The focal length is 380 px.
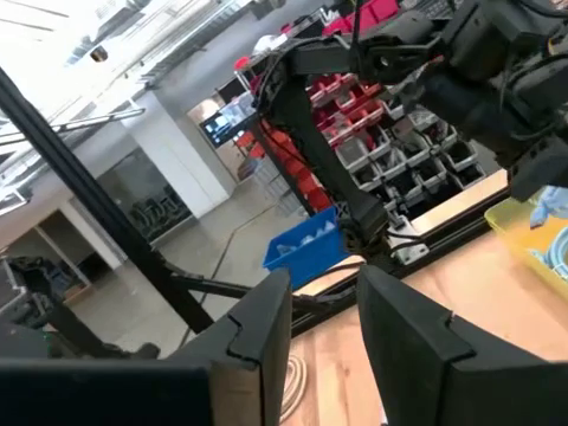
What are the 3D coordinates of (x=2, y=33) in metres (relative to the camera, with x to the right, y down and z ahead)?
(-2.373, -1.514, 3.230)

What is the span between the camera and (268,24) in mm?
5069

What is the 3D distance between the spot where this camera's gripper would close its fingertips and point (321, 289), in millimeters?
733

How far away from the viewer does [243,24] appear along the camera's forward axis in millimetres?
5071

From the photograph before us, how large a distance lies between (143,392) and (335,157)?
0.62m

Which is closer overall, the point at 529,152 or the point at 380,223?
the point at 529,152

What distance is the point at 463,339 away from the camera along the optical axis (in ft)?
0.21

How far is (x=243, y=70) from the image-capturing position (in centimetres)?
411.2

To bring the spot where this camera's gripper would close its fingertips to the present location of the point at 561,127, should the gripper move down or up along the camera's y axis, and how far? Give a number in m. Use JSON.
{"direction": "up", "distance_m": 0.102}

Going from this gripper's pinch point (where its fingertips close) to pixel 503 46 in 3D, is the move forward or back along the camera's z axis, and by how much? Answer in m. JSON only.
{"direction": "forward", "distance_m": 0.214}

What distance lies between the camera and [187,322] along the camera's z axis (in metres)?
0.74

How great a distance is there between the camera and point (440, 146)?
218.0 cm

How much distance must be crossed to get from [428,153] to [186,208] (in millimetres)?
4137

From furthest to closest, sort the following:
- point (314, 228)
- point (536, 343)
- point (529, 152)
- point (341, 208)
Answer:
point (314, 228)
point (341, 208)
point (536, 343)
point (529, 152)

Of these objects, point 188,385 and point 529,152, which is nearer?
point 188,385

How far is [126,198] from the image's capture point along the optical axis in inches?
216.81

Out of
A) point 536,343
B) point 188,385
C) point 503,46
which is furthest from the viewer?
point 536,343

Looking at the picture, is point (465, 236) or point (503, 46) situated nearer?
point (503, 46)

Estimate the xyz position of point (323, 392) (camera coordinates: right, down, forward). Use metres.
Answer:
(0.060, 0.270, 0.575)

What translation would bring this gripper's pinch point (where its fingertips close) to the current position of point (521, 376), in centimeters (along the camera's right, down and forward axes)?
(1.5, -0.1, -6.7)

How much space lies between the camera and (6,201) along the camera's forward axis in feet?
16.01

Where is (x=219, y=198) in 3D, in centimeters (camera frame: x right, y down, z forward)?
(-95.0, -21.7, 568.1)

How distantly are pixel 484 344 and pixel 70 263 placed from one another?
19.556ft

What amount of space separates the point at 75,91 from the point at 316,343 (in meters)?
4.71

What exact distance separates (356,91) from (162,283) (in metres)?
1.83

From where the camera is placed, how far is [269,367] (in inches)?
2.49

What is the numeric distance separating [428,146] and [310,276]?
1.06 meters
